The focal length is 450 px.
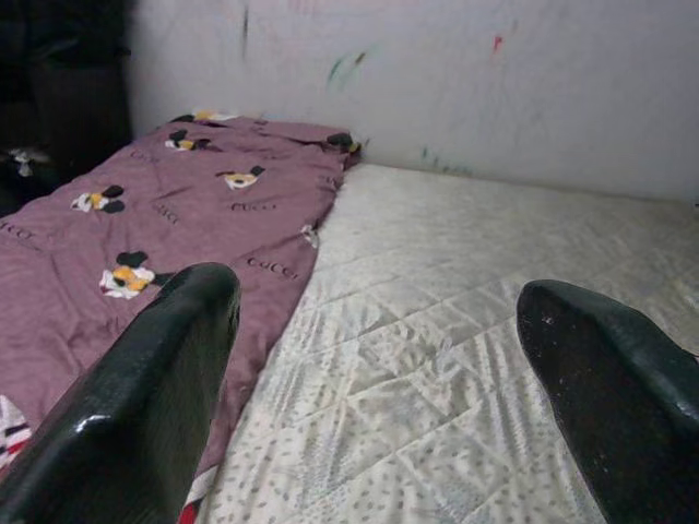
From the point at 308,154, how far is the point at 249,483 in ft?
3.108

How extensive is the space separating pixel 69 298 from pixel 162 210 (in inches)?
12.48

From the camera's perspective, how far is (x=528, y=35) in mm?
1205

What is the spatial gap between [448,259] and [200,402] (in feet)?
2.854

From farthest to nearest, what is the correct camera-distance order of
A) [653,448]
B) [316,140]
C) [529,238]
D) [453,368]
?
[316,140], [529,238], [453,368], [653,448]

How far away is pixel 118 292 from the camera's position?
69.8 cm

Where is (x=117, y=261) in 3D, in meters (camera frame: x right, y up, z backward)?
(-0.404, 0.001, -0.769)

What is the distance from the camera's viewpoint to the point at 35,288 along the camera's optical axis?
0.686 m

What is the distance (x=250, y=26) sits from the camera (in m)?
1.280

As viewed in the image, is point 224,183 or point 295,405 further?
point 224,183

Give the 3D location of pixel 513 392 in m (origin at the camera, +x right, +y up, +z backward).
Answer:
(0.224, -0.180, -0.612)

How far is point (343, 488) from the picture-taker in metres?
0.470

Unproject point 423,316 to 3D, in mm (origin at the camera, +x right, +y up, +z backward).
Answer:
(120, -90, -743)

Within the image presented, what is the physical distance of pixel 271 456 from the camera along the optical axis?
0.494m

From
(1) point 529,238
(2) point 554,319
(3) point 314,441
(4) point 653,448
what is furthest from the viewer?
(1) point 529,238

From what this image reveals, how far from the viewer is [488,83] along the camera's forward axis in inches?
50.10

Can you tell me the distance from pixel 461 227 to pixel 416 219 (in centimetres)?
10.7

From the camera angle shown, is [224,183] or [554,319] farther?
[224,183]

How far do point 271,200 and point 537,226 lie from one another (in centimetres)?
65.6

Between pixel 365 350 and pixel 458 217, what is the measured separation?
0.562 meters

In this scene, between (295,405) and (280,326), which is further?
(280,326)

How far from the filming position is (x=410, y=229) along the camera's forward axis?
3.343 ft

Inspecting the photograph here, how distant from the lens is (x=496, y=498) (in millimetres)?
475
